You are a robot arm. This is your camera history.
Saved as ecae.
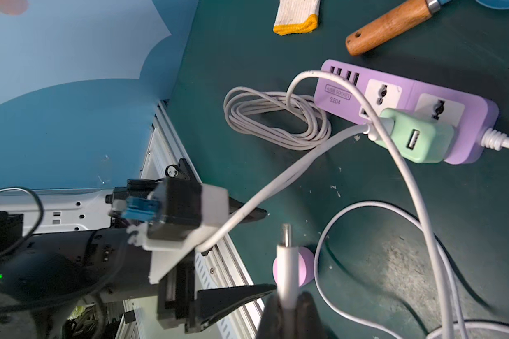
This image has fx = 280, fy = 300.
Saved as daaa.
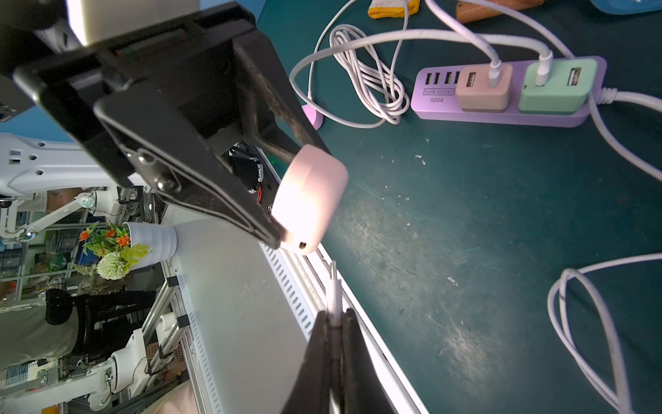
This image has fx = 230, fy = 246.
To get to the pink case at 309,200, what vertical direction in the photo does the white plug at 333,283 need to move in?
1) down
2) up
2
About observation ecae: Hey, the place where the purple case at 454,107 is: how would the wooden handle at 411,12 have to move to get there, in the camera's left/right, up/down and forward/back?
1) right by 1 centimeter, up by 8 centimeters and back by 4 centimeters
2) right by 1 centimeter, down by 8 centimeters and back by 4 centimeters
2
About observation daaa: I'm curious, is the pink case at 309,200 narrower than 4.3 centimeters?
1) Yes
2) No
1
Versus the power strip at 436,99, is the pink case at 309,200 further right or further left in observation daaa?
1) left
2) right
1
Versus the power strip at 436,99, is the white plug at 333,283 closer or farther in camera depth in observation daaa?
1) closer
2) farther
1
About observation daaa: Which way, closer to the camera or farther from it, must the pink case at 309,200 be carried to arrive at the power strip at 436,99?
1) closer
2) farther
2
